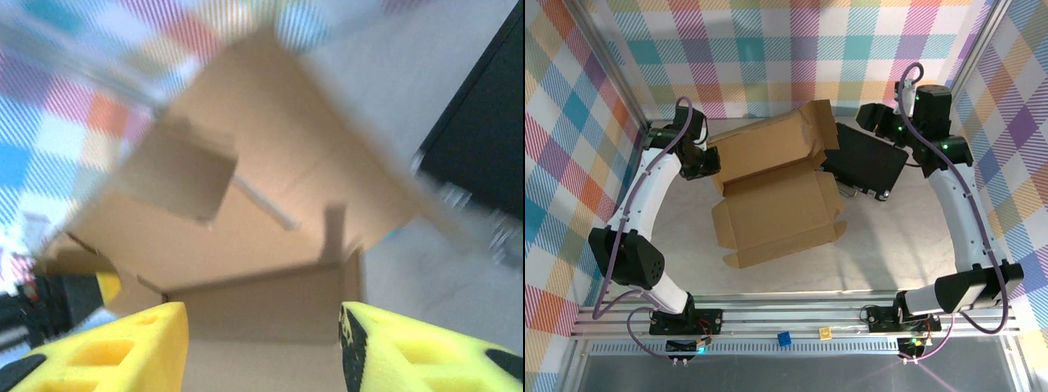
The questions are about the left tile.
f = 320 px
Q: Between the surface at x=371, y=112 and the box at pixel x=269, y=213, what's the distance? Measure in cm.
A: 31.3
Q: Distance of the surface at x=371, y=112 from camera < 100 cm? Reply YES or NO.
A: YES
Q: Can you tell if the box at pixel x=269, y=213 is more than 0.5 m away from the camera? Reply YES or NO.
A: NO
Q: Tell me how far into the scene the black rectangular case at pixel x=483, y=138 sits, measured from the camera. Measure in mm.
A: 296
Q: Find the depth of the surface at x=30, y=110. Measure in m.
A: 0.654
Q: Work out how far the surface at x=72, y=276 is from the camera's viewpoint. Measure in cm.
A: 33.2
